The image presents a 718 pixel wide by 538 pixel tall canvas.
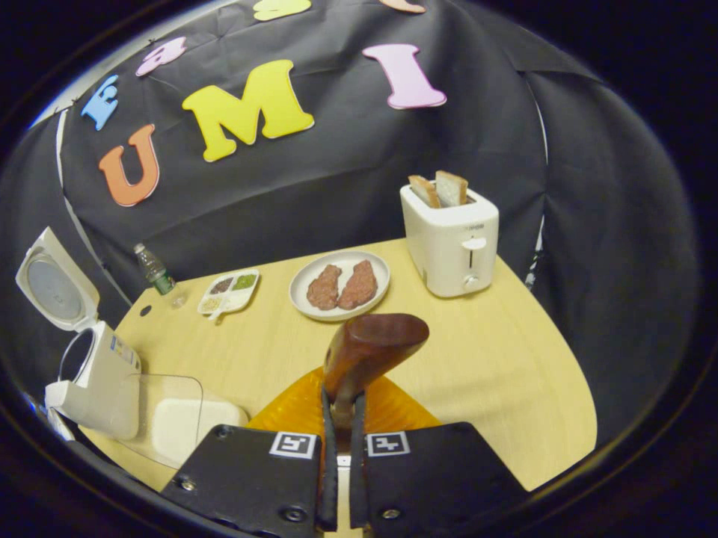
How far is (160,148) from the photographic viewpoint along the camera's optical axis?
49.7 cm

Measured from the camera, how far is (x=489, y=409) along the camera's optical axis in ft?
0.727

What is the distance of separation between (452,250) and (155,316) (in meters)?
0.820

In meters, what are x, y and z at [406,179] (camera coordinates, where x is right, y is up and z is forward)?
(0.144, 0.296, 0.652)

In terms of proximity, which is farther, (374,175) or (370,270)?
(374,175)

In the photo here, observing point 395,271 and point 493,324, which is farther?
point 395,271

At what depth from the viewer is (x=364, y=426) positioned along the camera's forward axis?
2.98 inches

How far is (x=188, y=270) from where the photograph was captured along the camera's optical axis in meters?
0.766

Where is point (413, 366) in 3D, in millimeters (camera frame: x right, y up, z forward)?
(81, -157, 313)

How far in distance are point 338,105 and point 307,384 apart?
717mm

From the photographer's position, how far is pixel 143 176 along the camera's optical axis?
0.534 m

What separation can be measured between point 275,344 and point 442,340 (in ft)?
0.939

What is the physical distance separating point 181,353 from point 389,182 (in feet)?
2.439

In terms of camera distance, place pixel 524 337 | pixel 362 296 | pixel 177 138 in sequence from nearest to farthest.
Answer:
1. pixel 524 337
2. pixel 362 296
3. pixel 177 138

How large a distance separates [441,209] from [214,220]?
0.695m

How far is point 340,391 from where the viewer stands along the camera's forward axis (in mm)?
95

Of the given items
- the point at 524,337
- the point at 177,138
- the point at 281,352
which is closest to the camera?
the point at 524,337

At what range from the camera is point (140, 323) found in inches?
20.23

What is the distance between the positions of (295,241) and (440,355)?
1.929ft

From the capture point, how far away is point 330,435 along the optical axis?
69mm

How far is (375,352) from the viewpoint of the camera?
72mm

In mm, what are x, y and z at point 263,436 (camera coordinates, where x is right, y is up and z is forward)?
(-31, -65, 58)

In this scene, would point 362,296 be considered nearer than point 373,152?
Yes
